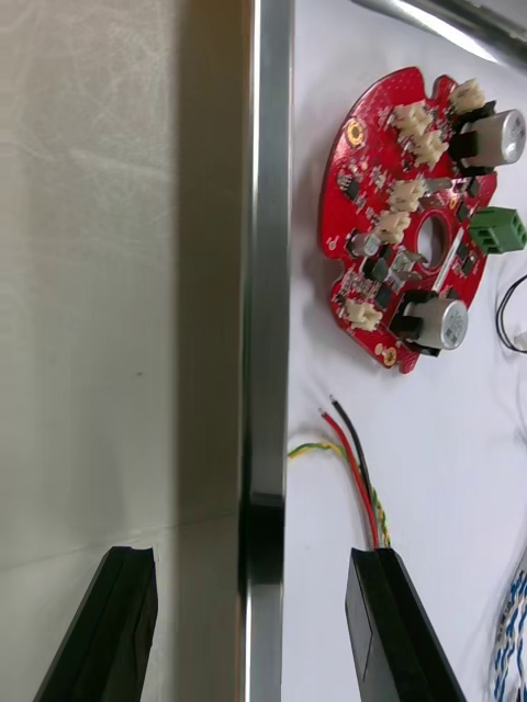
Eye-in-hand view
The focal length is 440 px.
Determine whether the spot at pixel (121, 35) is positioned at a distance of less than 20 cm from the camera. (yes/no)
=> Yes.
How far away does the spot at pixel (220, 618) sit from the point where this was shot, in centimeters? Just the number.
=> 13.3
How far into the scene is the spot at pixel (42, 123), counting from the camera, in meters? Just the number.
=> 0.099
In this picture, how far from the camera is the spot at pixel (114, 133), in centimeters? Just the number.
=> 10.7
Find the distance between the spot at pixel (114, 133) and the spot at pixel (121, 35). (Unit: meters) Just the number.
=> 0.024
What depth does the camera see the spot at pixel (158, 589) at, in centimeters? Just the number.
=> 12.3
